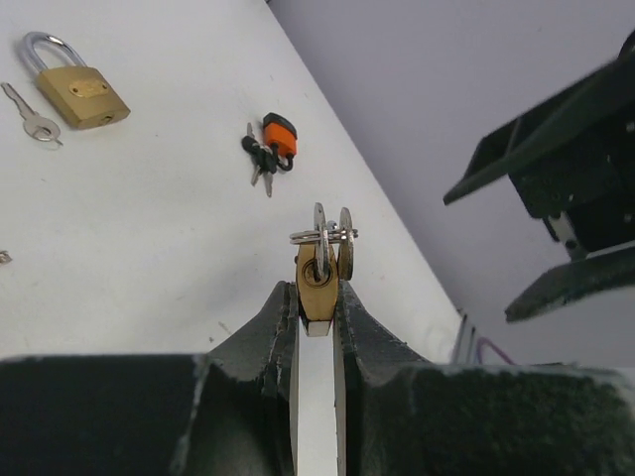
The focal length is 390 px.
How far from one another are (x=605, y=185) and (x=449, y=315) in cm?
49.2

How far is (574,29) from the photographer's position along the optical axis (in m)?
0.572

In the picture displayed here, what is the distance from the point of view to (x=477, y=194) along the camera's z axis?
0.689m

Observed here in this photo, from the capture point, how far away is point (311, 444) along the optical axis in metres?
0.296

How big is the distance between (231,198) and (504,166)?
25.0 cm

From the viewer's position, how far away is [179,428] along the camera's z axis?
3.2 cm

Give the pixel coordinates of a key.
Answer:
(321, 238)

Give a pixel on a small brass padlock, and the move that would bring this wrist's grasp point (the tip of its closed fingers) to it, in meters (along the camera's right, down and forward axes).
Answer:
(317, 281), offset (0.000, -0.006, -0.025)

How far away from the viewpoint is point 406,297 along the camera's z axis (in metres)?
0.564

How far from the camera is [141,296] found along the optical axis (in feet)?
0.814

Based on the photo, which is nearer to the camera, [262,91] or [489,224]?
[262,91]

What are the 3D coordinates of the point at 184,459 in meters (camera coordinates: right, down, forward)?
(-0.012, 0.019, 0.033)

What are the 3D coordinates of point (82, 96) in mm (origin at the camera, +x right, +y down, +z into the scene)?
(-163, -101, 267)

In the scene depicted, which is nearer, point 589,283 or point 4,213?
point 589,283

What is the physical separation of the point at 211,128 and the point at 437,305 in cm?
45.0

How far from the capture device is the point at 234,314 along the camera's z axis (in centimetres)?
30.1

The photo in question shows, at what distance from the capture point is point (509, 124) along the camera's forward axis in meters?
0.226

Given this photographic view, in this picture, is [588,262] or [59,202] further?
[59,202]

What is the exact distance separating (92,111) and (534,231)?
26.23 inches
